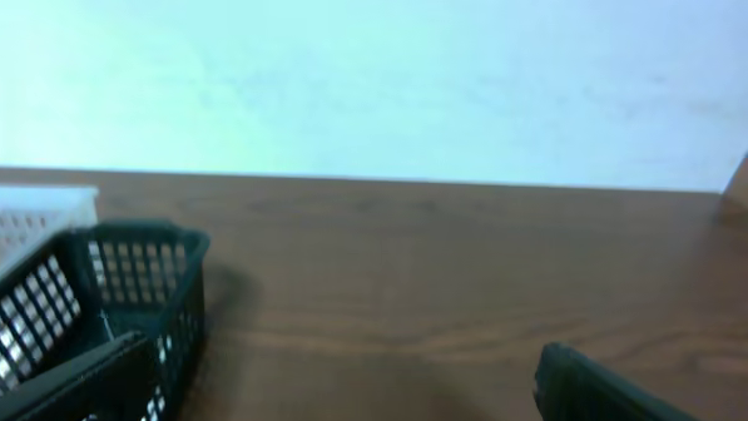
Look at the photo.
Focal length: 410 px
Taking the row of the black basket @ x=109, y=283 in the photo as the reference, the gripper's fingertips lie below it.
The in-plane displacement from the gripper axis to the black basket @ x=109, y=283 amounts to 20 centimetres to the left and 12 centimetres down.
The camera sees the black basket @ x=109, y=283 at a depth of 35 centimetres.
